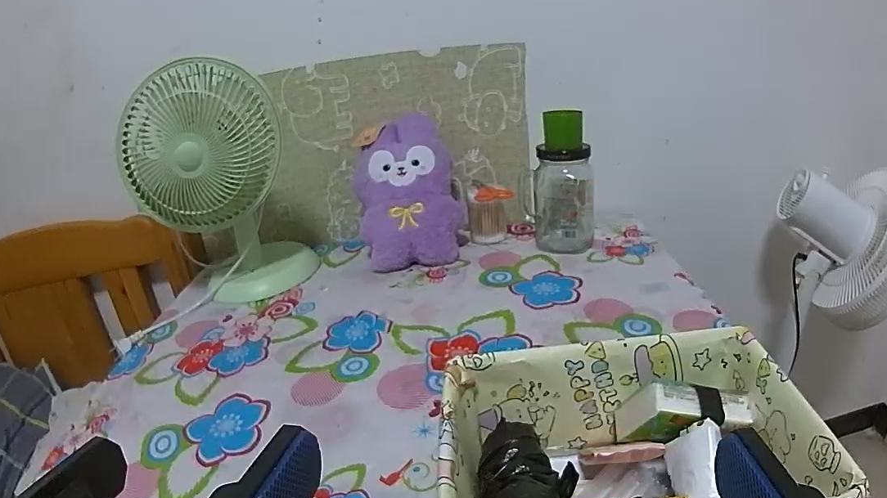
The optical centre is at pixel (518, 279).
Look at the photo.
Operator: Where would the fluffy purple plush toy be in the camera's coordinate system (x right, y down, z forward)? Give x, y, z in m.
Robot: (-0.133, -0.098, 0.637)
